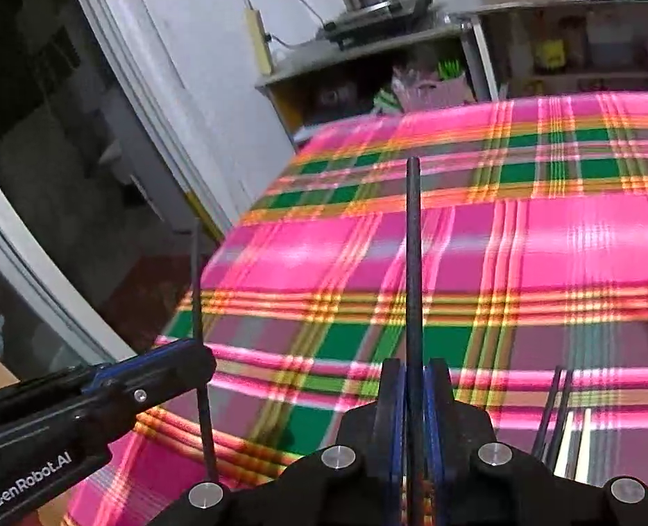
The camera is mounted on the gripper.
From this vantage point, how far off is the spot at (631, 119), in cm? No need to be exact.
37 cm
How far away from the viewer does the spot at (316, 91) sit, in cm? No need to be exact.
149 cm
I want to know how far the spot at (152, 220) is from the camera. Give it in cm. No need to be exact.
267 cm
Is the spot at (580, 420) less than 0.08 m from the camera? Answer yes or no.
no
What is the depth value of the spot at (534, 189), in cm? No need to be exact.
35 cm
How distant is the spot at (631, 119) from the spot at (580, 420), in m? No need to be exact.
0.37 m
